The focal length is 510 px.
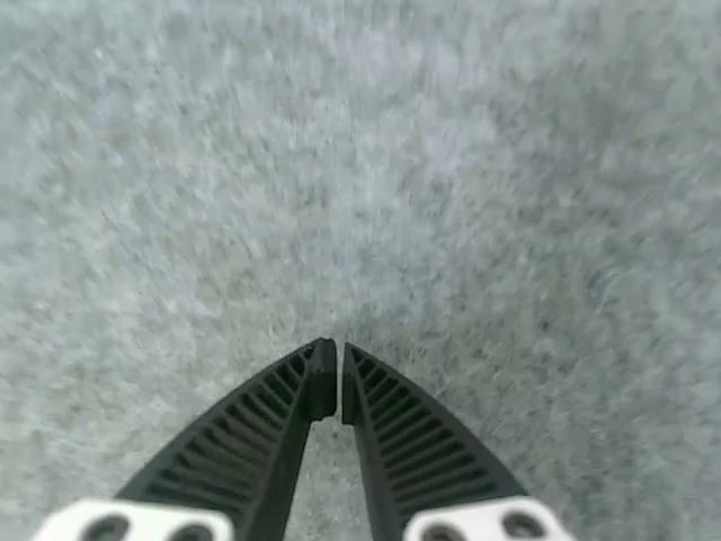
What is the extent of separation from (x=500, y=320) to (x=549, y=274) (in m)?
0.019

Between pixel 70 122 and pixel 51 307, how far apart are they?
0.054 m

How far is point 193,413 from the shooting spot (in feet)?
0.455

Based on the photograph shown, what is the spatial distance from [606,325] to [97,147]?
15.5 cm

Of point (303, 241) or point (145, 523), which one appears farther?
point (303, 241)

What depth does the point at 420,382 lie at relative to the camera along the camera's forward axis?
14.1cm

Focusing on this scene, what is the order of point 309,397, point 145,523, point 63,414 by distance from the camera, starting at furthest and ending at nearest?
point 63,414 > point 309,397 > point 145,523

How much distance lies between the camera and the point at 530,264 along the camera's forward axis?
0.478 ft

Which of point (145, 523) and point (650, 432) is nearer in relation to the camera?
point (145, 523)

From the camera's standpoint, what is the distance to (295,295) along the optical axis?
5.65 inches

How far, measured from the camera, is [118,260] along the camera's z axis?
14.4 centimetres

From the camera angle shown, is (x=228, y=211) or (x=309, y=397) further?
(x=228, y=211)

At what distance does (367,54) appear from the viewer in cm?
15.4

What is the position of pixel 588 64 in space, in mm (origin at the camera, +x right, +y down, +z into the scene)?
(66, -62, 154)

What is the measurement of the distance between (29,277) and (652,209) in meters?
0.179

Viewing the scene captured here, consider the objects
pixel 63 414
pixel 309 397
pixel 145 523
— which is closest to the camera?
pixel 145 523

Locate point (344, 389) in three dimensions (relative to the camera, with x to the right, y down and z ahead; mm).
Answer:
(-6, 28, 119)

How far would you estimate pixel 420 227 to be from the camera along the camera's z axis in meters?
0.147

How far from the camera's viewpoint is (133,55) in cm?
15.3

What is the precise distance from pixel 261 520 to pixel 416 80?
125mm

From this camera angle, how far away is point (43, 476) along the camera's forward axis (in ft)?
0.446

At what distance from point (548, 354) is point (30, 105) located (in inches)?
6.58

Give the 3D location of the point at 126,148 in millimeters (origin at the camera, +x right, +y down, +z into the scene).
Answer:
(-72, -36, 149)
